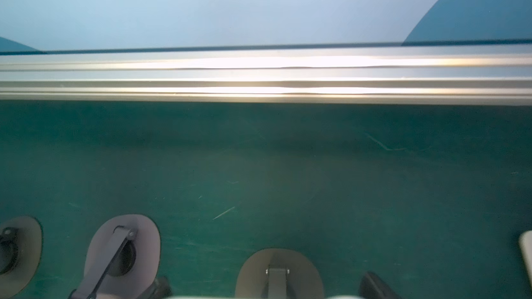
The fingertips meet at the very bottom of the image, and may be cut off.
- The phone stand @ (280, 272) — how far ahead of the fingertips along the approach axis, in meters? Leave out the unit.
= 0.077
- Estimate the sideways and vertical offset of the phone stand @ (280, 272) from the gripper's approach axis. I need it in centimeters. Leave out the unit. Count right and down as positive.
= (1.9, 9.1)
